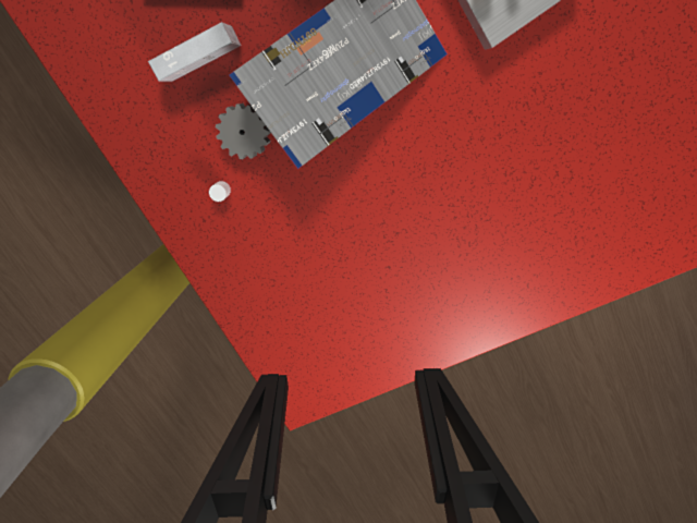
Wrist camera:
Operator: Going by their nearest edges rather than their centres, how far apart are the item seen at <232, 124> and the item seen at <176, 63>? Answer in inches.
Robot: 1.7
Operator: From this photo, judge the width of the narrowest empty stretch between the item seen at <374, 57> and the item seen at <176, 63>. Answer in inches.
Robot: 0.9
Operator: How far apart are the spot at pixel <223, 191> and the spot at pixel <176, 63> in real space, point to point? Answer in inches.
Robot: 4.7
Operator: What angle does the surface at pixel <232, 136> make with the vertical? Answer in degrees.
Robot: 90
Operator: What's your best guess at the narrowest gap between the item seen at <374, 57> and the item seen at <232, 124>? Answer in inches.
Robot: 0.3
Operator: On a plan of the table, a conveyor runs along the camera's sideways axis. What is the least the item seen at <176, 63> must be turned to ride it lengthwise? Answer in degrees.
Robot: 24
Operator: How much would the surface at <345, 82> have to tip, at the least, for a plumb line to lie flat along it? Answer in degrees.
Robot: 67
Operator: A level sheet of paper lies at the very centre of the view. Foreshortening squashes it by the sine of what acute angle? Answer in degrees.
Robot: 69
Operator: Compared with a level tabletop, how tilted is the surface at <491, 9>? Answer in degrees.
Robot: 0
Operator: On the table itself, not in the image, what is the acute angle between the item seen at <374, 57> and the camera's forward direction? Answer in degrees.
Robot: 50
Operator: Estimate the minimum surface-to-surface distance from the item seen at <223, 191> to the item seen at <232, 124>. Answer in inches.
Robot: 1.2
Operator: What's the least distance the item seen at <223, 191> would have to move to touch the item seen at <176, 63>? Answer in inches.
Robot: 4.0
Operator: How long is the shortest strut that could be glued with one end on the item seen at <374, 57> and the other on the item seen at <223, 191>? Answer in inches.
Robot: 3.3
